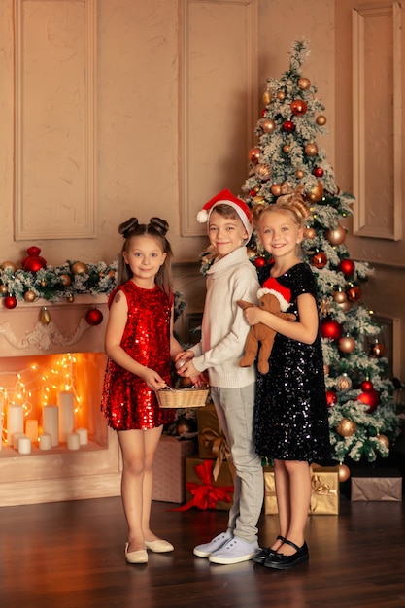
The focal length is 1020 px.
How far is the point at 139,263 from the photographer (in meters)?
4.04

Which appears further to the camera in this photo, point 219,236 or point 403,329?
point 403,329

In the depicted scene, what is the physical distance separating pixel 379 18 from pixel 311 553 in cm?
296

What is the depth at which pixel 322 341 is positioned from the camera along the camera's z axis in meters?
5.07

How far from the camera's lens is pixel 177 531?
452 centimetres

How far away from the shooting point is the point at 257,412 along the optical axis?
4012mm

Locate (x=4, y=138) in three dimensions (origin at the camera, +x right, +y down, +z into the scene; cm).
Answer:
(-102, -86, 528)

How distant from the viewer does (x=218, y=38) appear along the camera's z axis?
5.70 m

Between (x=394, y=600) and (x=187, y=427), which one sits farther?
(x=187, y=427)

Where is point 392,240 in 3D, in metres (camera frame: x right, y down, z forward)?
(1.02, -0.34, 5.49)

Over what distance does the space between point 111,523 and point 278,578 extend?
1.07 meters

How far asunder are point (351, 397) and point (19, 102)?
2.27 m

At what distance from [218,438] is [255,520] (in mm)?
850

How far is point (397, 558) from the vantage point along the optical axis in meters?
4.11

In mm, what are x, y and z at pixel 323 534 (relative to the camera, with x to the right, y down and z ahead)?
(533, 1013, 4480)

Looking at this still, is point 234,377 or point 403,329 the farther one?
point 403,329

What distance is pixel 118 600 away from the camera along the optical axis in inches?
143

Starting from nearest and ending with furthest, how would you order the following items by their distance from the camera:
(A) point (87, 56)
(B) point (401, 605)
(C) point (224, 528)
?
1. (B) point (401, 605)
2. (C) point (224, 528)
3. (A) point (87, 56)

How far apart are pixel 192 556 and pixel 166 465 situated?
0.98 meters

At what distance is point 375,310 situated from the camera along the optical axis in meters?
5.68

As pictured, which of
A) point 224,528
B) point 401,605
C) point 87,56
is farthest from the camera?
point 87,56

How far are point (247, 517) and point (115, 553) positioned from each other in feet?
1.90

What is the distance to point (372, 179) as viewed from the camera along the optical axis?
5668 mm
